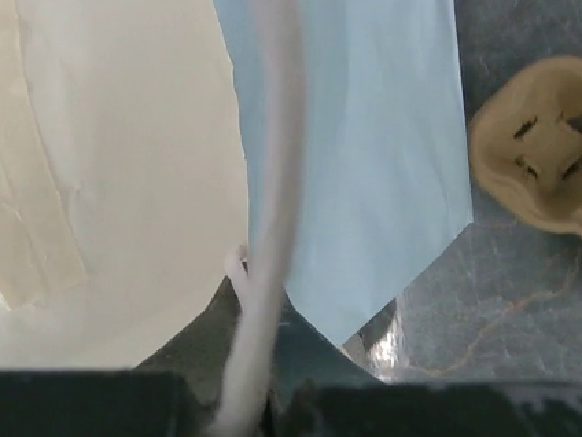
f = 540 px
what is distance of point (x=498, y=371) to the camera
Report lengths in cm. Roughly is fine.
45cm.
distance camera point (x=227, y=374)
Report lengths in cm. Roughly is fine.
8cm.
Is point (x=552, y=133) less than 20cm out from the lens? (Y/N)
N.
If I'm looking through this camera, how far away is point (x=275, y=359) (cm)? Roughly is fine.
8cm.
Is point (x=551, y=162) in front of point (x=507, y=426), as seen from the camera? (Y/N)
N.
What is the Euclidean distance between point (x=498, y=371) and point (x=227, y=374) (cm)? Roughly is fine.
42cm.
